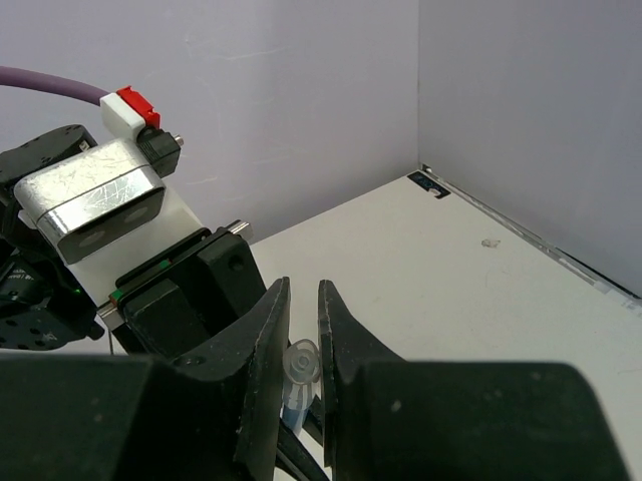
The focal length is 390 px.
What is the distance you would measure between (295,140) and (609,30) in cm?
49.4

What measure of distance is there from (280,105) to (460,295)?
0.446 m

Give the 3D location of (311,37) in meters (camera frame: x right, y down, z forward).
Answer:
(-0.017, -0.351, 0.656)

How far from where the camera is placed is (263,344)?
8.7 cm

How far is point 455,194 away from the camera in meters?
0.758

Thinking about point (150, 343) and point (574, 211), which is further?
point (574, 211)

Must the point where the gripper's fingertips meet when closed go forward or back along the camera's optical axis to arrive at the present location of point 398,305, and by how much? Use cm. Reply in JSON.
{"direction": "forward", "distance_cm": 45.1}

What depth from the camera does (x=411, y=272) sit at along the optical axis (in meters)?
0.641

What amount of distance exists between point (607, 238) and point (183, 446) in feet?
2.360

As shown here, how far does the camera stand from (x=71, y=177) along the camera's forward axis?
125 millimetres

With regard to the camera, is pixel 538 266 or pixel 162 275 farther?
pixel 538 266

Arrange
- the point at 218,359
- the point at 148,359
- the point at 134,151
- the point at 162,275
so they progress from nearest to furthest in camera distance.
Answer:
the point at 148,359 < the point at 218,359 < the point at 134,151 < the point at 162,275

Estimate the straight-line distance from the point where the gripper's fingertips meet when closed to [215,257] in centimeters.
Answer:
4.4

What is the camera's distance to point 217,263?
6.55 inches

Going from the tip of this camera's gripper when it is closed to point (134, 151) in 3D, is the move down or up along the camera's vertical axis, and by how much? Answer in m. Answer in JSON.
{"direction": "up", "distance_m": 0.049}

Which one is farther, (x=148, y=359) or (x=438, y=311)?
(x=438, y=311)

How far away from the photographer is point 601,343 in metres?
0.505

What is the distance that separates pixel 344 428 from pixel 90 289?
0.140 m

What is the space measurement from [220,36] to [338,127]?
28.1 cm

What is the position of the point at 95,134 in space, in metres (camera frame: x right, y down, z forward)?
(-0.343, -0.170, 0.592)

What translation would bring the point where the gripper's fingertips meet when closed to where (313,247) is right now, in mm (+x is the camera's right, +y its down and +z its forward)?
(-8, -15, 570)

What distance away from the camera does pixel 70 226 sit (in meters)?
0.122

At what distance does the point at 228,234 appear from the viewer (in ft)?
0.573

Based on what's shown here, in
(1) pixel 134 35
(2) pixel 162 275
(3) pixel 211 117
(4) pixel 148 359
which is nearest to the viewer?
(4) pixel 148 359

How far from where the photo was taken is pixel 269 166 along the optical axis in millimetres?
764

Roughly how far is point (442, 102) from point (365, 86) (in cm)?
15.8

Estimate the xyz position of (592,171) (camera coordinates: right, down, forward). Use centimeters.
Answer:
(39.9, -11.0, 57.2)
